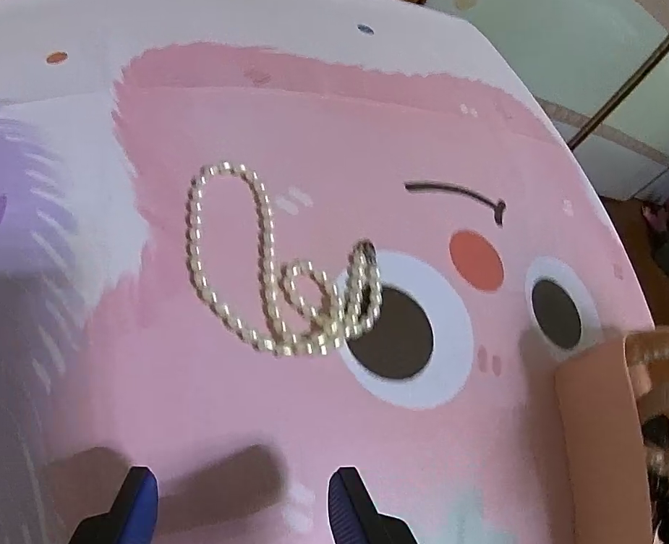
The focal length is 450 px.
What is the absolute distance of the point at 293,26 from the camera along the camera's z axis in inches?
10.77

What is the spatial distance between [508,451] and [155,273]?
16.3 cm

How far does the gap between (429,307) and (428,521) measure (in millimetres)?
88

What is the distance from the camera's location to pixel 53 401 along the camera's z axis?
121 mm

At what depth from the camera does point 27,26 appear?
209mm

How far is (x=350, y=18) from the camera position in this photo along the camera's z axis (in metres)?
0.306

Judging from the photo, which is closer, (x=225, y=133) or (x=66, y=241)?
(x=66, y=241)

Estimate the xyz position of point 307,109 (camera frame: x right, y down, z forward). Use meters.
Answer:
(-0.011, -0.088, 0.229)

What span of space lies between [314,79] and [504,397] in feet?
0.641

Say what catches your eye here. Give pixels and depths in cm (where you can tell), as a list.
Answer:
- long pearl necklace [268, 265]
- tablecloth [210, 398]: 14.0 cm

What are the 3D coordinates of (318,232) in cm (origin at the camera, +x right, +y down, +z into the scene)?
(-0.6, -1.7, 18.9)

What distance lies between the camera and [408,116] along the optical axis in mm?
257

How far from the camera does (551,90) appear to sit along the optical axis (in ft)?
3.317

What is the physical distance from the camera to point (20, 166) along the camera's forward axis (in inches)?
6.26

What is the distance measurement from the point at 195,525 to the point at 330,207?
0.140 meters

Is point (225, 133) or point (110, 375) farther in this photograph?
point (225, 133)

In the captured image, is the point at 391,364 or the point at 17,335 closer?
the point at 17,335

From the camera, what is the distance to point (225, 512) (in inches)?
4.89
